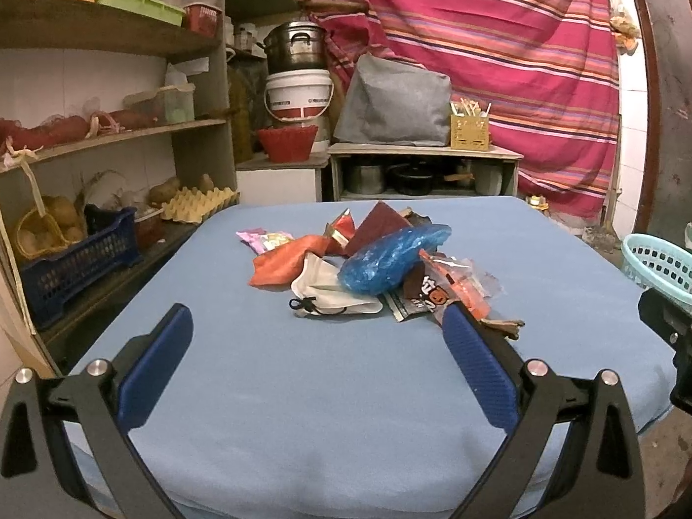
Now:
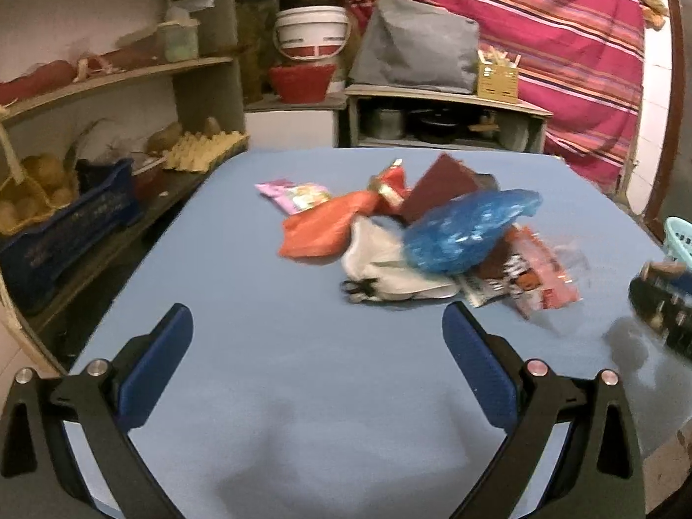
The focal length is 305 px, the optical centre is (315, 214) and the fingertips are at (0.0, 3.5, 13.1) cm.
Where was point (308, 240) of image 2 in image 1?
[269, 272]
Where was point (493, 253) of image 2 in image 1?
[411, 276]
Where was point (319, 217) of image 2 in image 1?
[279, 255]
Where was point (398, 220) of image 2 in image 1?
[345, 258]
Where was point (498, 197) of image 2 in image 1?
[411, 231]
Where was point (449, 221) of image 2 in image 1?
[371, 252]
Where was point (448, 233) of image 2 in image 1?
[368, 261]
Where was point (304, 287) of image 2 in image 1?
[264, 307]
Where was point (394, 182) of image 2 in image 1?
[344, 228]
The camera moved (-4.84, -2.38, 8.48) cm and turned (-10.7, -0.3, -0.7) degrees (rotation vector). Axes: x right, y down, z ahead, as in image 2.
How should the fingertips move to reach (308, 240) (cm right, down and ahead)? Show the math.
Match in image 1: (269, 272)
Lens distortion: small
With the camera's turn undone = (269, 272) rotated by (10.7, 0.3, 0.7) degrees = (271, 214)
Shift in x = 271 - 308 = -37 px
Pixels from centre = 271 - 315 = -44 px
Depth = (focal length * move right - pixels from centre * move ahead) / shift = (305 * (-4.84) - (-44) * 8.48) / (-37) = (-1476.2 - (-373.12)) / (-37) = -1103.08 / (-37) = 29.8 cm
Right of the camera = (x - centre x) * depth / focal length = (308 - 315) * 29.8 / 305 = -0.7 cm
Down from the camera = (y - centre y) * depth / focal length = (240 - 214) * 29.8 / 305 = 2.5 cm
From the fingertips = (right, down, depth) - fingertips = (-0.7, 2.5, 29.8) - (0.0, 3.5, 13.1) = (-0.7, -1.0, 16.7) cm
Is that point where the fingertips would close? no
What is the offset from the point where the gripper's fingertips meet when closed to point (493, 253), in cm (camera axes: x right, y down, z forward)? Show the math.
Match in image 1: (411, 276)
Lens distortion: too large to triangulate
Depth by eye ~ 22.4 cm
Right of the camera ~ 15.0 cm
Down from the camera ~ 3.3 cm
From the fingertips = (right, down, depth) - fingertips = (15.0, 3.3, 22.4) - (0.0, 3.5, 13.1) = (15.0, -0.2, 9.3) cm
Is that point where the fingertips would close? no
